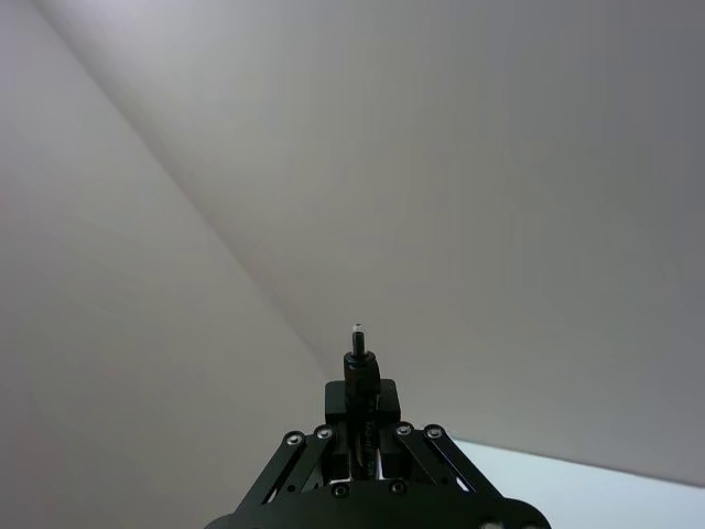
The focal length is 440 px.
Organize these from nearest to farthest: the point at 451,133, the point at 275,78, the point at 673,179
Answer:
the point at 673,179 → the point at 451,133 → the point at 275,78

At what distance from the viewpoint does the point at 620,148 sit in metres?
0.226

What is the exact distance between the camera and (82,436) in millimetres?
641

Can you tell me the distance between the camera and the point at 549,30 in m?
0.216

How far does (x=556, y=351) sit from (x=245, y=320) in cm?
54.6

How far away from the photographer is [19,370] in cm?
61.8

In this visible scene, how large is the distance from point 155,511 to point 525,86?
763 millimetres

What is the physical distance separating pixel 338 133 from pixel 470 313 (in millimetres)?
207

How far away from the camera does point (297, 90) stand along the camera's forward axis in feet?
1.286

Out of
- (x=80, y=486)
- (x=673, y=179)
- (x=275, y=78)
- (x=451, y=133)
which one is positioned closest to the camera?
(x=673, y=179)

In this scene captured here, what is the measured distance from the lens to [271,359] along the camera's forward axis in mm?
786

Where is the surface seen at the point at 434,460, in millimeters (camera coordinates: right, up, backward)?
(27, -60, -134)

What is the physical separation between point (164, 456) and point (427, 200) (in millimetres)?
607

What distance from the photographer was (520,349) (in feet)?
1.284

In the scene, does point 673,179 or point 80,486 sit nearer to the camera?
point 673,179

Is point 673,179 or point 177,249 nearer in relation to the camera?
point 673,179

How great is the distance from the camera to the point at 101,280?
0.679m

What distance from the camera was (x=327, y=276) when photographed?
0.583 meters

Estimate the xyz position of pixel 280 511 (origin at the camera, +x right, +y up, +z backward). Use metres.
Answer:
(-0.016, -0.059, -0.103)

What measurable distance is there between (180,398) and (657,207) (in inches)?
27.47

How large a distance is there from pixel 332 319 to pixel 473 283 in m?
0.316

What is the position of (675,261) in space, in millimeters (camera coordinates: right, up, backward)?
(185, 2, -243)
